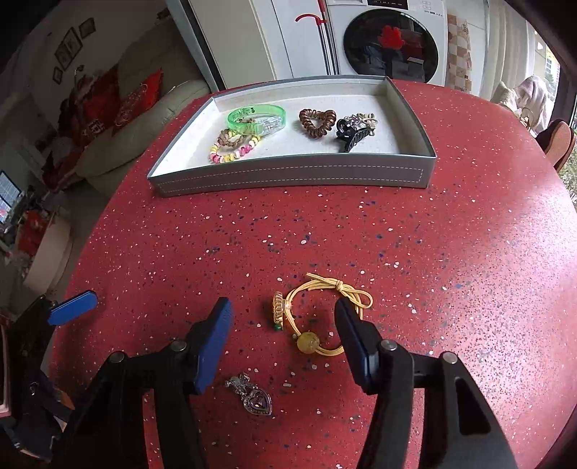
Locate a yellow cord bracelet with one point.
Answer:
(325, 315)

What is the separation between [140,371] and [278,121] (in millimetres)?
268

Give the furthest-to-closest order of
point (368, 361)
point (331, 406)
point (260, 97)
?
point (260, 97) → point (331, 406) → point (368, 361)

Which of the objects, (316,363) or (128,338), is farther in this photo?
(128,338)

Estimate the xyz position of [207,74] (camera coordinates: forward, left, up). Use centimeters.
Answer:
(80.8, 37.3, 85.1)

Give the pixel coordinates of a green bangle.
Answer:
[256,117]

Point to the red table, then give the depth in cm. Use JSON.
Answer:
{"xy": [450, 259], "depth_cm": 13.0}

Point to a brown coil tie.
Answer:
(317, 123)

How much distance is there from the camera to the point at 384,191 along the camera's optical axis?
0.173 metres

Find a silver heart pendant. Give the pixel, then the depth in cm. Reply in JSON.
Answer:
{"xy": [254, 396], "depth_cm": 11.5}

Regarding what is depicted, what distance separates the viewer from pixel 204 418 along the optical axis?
0.376ft

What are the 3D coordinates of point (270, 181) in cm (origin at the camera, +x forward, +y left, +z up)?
(19.6, 1.1, 5.9)

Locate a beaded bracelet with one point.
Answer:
[235,147]

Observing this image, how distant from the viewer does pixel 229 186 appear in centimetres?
21.1

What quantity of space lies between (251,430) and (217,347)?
0.077m

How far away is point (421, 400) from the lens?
0.301ft

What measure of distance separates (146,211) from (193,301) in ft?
0.519

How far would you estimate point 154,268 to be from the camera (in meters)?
0.192

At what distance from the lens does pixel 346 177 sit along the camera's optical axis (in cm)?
17.6

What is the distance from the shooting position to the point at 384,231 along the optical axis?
155mm

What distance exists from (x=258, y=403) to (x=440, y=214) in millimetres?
196

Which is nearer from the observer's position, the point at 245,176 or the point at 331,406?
the point at 331,406

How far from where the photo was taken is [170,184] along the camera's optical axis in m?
0.218
